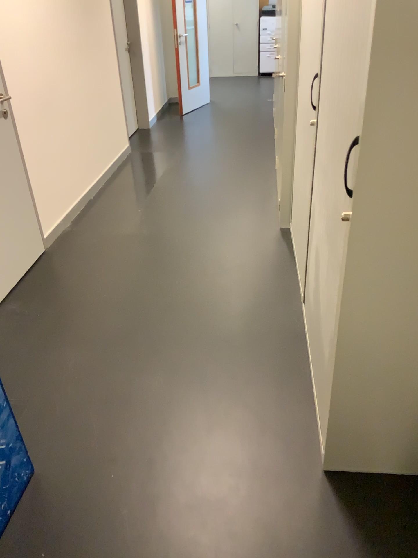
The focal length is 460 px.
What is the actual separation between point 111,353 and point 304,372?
3.01 feet

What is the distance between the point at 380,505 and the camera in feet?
4.97

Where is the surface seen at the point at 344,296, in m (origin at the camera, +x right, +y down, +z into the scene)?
(0.37, 0.06, 1.26)

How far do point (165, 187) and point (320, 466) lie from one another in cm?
299

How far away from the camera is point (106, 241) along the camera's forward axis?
328 centimetres

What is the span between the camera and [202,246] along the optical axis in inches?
124

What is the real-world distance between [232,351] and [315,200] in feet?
2.62

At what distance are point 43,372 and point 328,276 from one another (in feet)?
4.52

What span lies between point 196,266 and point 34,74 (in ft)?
5.30

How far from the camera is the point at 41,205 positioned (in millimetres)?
3086

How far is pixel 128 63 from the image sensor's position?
4.97m

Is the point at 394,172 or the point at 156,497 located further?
the point at 156,497

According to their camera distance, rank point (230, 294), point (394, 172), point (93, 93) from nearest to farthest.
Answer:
point (394, 172) → point (230, 294) → point (93, 93)

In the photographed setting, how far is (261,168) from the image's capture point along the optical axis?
4566 millimetres

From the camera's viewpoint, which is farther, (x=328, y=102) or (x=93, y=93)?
(x=93, y=93)

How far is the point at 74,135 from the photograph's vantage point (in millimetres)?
3646

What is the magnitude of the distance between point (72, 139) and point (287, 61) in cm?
175

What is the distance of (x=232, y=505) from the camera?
1.53 metres

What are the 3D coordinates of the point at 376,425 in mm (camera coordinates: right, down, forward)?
(555, 500, 1521)

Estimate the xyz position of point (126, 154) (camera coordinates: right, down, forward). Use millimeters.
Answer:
(-880, -1270, 4969)

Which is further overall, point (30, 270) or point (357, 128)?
point (30, 270)

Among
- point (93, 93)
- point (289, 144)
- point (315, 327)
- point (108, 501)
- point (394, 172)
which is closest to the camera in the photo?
point (394, 172)

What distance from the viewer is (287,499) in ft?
5.08
